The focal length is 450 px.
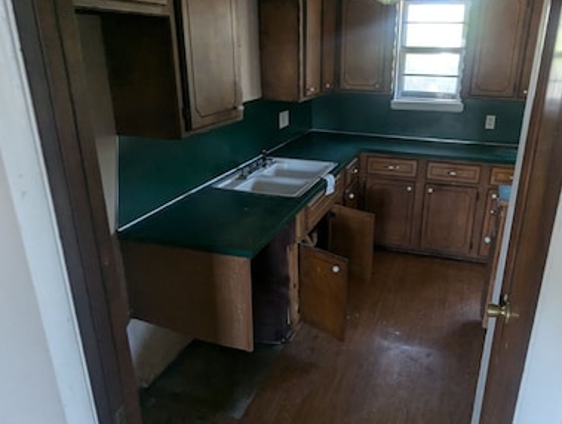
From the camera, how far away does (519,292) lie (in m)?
0.95

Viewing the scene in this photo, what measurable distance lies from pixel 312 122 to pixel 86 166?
133 inches

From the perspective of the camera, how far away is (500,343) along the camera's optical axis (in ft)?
4.03

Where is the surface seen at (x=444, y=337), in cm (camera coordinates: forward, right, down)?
(259, 98, 75)

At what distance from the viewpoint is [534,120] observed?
1152 millimetres

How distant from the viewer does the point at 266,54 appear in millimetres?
2922

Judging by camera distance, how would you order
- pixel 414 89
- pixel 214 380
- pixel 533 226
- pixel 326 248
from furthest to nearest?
pixel 414 89 → pixel 326 248 → pixel 214 380 → pixel 533 226

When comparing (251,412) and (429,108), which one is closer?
(251,412)

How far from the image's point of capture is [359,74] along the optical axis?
11.9 ft

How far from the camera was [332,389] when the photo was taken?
2258 mm

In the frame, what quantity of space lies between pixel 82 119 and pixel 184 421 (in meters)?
1.75

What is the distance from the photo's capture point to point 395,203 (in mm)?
3554

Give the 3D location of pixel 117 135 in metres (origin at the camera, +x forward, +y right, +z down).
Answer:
(1.98, -0.66, -0.31)

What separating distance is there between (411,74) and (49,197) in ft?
11.3

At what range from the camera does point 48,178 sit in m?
0.78

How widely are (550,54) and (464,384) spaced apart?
1758mm

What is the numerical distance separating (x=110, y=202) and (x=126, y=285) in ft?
1.31

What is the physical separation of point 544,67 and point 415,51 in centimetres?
273

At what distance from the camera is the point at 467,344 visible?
2.51m

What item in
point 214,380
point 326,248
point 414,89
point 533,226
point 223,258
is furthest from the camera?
point 414,89

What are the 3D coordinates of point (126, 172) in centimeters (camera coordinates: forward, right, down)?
(207, -65, -17)

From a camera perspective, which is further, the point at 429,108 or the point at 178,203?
the point at 429,108
